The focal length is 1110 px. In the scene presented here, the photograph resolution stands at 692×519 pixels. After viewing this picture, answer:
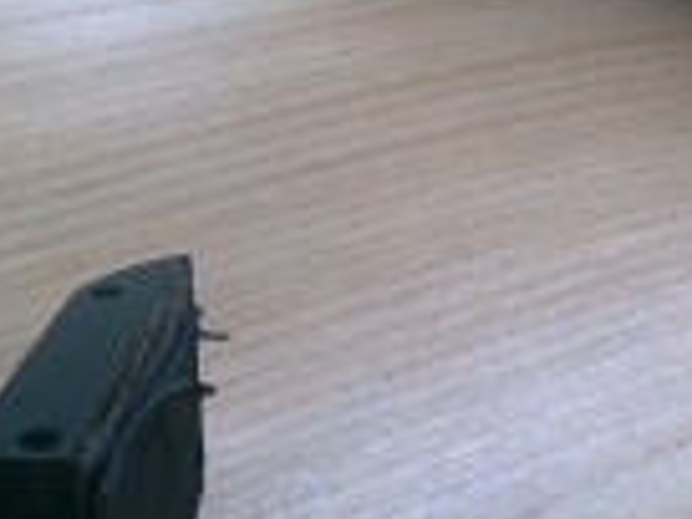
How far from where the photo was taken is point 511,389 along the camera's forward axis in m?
0.130

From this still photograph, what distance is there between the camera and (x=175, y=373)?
84 mm

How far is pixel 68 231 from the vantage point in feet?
0.444

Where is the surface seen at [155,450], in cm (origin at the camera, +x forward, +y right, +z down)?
(7.8, -1.3, 1.4)

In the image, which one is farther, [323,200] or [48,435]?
[323,200]

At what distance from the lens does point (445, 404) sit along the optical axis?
0.420 feet

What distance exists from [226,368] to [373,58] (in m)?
0.053

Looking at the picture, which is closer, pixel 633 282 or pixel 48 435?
pixel 48 435

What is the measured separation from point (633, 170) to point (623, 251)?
0.046 feet

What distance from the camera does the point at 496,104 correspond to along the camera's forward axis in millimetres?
155

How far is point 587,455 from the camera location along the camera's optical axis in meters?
0.126

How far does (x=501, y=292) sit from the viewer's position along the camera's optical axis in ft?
0.452

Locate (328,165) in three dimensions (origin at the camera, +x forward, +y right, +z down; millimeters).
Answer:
(145, -2, -12)

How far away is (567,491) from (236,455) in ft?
0.123

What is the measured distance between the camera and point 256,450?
0.122 m

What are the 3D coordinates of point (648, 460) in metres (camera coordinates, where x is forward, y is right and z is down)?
(0.127, 0.035, 0.024)

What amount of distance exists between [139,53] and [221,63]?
1.1 cm

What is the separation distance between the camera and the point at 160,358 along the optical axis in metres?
0.081

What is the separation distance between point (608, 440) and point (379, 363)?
0.028 metres

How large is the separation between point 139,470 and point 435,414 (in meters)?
0.058
